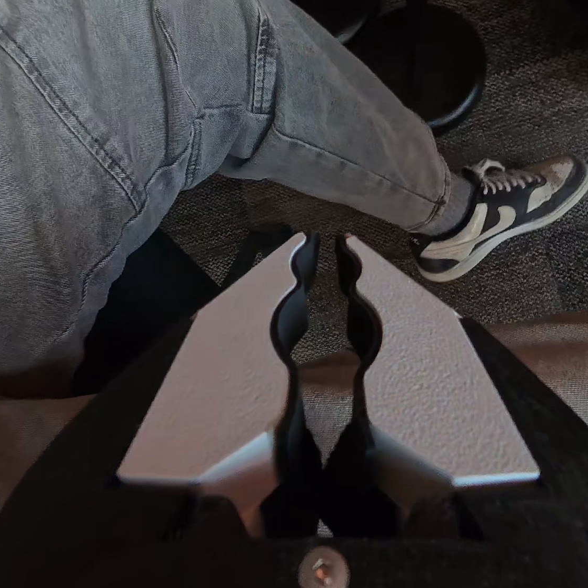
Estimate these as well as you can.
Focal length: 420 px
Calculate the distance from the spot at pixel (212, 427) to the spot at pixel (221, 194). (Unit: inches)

31.2 in

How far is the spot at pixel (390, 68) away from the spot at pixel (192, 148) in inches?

23.0 in

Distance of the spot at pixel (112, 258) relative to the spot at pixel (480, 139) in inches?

26.1 in

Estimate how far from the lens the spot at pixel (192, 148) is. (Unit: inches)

11.2 in

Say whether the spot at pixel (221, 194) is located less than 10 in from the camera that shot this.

nope

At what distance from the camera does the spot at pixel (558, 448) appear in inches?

2.6 in

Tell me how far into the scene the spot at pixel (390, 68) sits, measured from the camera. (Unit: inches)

28.4 in

